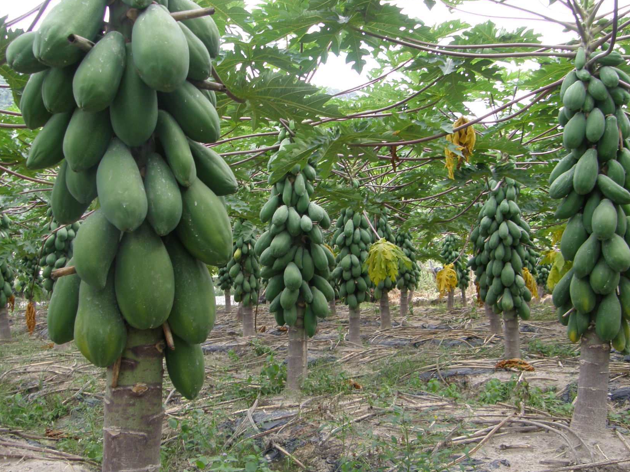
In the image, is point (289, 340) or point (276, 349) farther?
point (276, 349)

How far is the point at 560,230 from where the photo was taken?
18.4 feet

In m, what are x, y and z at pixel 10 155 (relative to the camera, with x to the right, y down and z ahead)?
(-2.43, -0.64, 4.36)

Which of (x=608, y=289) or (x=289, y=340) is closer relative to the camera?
(x=608, y=289)

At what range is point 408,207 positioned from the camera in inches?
368

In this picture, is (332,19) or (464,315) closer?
(332,19)

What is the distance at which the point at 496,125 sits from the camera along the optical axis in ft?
18.4

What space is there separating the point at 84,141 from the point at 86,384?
203 inches

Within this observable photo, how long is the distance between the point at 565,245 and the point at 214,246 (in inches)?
107

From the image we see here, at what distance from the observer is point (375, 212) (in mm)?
6934

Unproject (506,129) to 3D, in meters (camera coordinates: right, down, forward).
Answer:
(1.91, -1.06, 5.68)

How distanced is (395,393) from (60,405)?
3.04 meters

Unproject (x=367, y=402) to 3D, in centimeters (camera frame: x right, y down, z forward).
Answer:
(43, 138, 456)

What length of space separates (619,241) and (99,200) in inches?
117

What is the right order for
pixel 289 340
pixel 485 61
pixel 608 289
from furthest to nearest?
pixel 289 340 → pixel 485 61 → pixel 608 289

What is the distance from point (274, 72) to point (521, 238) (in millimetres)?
4408

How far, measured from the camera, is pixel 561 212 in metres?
3.48

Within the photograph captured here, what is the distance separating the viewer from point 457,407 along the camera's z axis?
14.3ft

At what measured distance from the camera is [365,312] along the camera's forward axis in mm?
15092

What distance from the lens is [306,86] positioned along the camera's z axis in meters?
2.31

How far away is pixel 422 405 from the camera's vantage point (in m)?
4.42

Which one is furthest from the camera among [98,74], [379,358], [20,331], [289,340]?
[20,331]

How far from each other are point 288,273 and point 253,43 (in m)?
2.00
